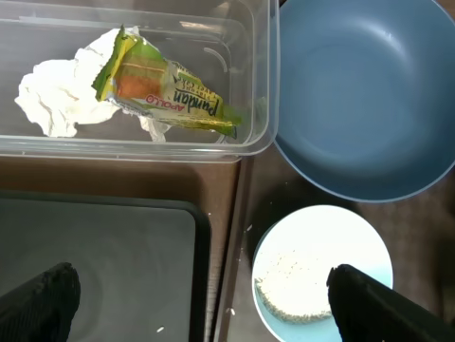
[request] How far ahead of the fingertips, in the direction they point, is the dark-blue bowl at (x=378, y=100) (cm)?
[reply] Ignoring sideways offset, the dark-blue bowl is ahead of the fingertips along the gripper's axis by 24.4 cm.
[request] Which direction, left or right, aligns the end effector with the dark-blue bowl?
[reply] In the photo, the dark-blue bowl is found to the right of the gripper.
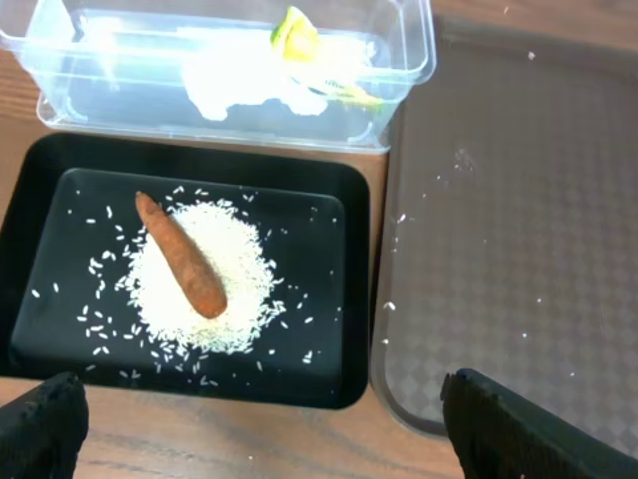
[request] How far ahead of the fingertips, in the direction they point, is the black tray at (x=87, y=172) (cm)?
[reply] Ignoring sideways offset, the black tray at (x=87, y=172) is ahead of the fingertips along the gripper's axis by 29.0 cm.
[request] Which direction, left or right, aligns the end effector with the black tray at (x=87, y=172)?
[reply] In the photo, the black tray at (x=87, y=172) is found to the left of the gripper.
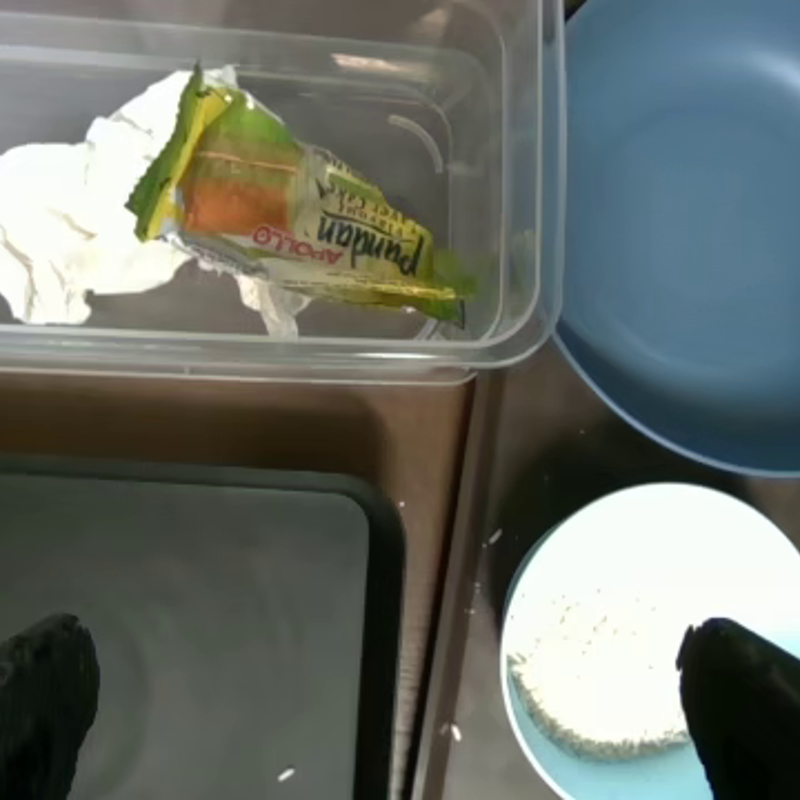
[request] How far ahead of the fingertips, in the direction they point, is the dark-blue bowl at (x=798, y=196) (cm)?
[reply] Ignoring sideways offset, the dark-blue bowl is ahead of the fingertips along the gripper's axis by 25.4 cm.
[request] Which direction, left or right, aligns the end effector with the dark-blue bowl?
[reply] In the photo, the dark-blue bowl is found to the right of the gripper.
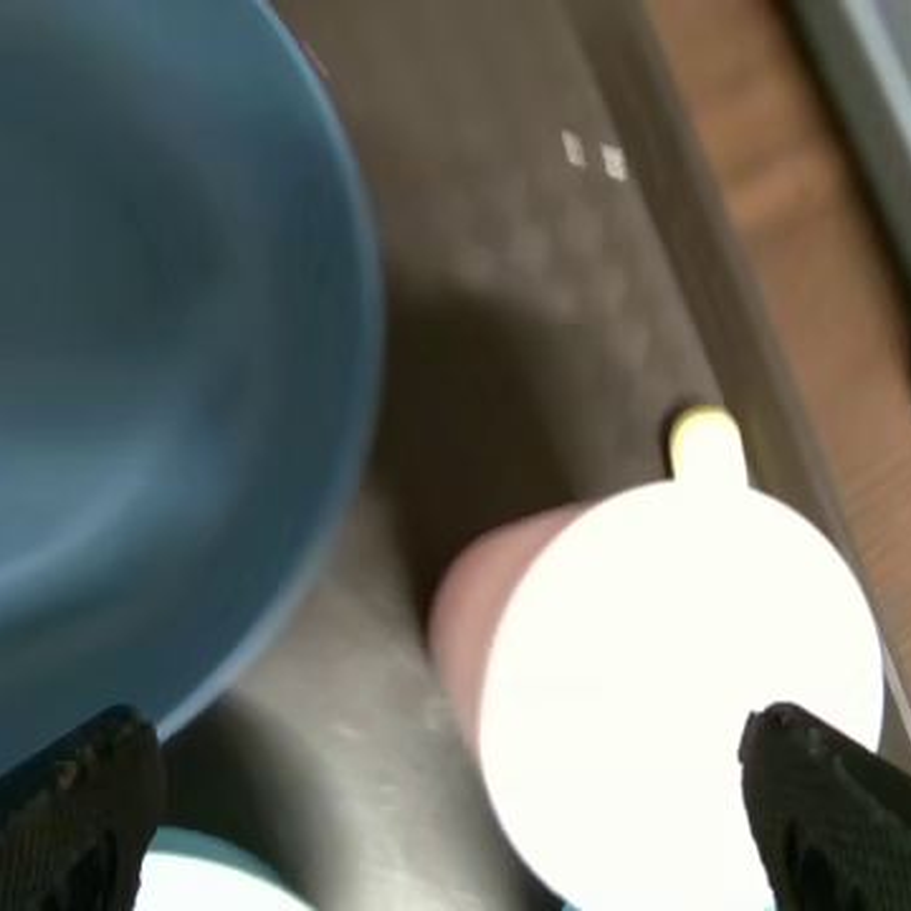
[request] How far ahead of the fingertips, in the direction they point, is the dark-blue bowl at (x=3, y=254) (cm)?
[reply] Ignoring sideways offset, the dark-blue bowl is ahead of the fingertips along the gripper's axis by 12.6 cm.
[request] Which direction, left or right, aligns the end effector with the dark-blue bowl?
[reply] In the photo, the dark-blue bowl is found to the left of the gripper.
